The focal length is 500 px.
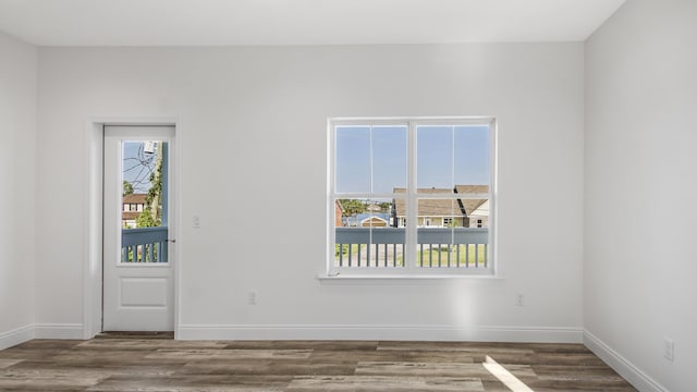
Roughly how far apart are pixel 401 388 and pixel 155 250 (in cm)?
277

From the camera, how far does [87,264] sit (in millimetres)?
4602

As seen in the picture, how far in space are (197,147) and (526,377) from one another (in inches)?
132

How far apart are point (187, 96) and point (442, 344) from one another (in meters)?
3.22

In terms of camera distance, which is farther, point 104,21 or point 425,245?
point 425,245

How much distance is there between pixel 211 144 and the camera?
15.0 feet

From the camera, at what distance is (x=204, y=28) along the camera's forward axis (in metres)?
4.13

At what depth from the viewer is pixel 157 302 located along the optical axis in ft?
15.6

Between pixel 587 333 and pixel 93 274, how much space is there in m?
4.49

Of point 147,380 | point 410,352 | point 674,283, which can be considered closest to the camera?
point 674,283

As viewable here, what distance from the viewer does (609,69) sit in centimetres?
387

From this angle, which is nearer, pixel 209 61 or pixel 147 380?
pixel 147 380

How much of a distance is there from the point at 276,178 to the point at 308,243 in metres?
0.67

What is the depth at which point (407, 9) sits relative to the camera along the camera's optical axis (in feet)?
12.1

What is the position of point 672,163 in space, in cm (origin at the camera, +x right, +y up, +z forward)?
(193, 19, 296)

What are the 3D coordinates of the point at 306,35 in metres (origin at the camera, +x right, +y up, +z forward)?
(-0.36, 1.39, 4.28)

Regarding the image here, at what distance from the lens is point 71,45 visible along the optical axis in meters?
4.57

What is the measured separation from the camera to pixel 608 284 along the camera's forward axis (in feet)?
12.7

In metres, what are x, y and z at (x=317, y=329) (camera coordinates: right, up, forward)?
(-0.28, -1.21, 4.51)

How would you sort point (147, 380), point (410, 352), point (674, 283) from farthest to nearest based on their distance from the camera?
point (410, 352), point (147, 380), point (674, 283)

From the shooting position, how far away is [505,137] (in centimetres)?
446

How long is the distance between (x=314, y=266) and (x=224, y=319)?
96 cm

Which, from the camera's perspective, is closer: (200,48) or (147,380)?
(147,380)
